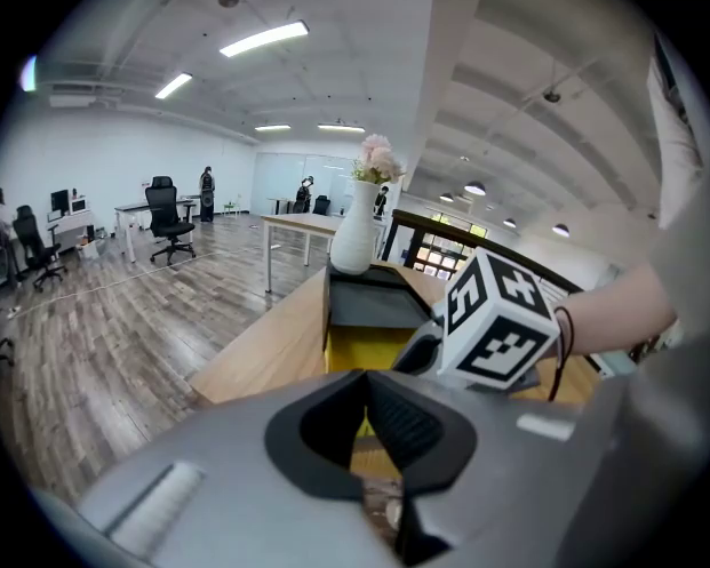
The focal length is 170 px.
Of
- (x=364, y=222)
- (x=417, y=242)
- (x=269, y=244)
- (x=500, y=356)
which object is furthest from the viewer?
(x=269, y=244)

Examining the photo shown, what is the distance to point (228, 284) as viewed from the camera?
1.703 meters

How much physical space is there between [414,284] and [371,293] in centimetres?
38.4

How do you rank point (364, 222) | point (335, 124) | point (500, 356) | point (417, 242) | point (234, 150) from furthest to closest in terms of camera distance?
1. point (234, 150)
2. point (335, 124)
3. point (417, 242)
4. point (364, 222)
5. point (500, 356)

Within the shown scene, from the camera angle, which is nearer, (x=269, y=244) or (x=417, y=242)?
(x=417, y=242)

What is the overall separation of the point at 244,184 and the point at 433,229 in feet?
22.113

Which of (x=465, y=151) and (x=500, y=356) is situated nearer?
(x=500, y=356)

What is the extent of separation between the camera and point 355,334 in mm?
319

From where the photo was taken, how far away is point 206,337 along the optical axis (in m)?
1.035

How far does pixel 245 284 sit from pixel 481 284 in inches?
84.66

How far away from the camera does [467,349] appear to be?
3.83 inches

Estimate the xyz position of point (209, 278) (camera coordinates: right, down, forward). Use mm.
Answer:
(-1704, -67, 1698)

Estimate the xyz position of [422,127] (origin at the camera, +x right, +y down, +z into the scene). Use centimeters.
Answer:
(165.9, -395.2, 326.7)

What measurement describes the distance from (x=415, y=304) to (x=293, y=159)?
6.249 metres

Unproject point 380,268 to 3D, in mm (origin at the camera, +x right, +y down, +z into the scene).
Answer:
(73, -47, 494)

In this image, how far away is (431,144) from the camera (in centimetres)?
395.5

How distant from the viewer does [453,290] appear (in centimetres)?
14.4

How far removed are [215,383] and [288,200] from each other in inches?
223.73

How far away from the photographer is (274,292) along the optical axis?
5.844 ft

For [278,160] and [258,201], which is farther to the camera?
[258,201]

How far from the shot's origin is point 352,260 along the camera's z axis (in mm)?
383

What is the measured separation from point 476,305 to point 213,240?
3.978 meters

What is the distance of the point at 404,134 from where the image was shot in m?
3.855
